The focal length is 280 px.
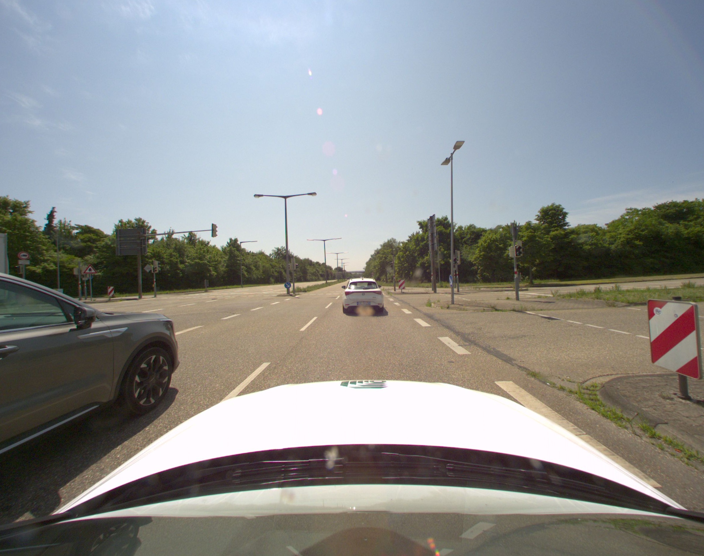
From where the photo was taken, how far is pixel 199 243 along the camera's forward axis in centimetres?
5485

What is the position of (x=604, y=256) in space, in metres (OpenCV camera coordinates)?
(36.40, -3.09, 39.37)

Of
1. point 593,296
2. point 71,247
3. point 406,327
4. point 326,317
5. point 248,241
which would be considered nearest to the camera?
point 406,327

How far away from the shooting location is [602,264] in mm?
39494

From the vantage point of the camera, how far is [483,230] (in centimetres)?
4976

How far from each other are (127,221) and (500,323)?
6063 centimetres

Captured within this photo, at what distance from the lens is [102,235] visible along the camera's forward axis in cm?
4324

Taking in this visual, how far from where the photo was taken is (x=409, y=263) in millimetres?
48918

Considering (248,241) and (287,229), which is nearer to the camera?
(287,229)

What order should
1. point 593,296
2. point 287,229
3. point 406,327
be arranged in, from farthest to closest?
1. point 287,229
2. point 593,296
3. point 406,327

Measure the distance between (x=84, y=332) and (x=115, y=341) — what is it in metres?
0.30

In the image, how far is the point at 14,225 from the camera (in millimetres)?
33195

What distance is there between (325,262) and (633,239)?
48.6 m

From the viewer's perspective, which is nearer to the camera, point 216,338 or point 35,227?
point 216,338

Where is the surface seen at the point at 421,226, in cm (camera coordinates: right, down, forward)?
(1239, -902, 4971)

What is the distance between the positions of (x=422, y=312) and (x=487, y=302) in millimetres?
5049

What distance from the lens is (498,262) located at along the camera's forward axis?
3976 cm

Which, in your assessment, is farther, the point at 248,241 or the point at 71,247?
the point at 248,241

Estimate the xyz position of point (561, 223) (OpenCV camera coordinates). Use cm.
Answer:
(3030, -780, 3960)

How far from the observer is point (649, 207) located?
4115 cm

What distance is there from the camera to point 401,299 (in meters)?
17.8

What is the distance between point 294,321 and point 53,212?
54.4 m

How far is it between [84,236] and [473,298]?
169 ft
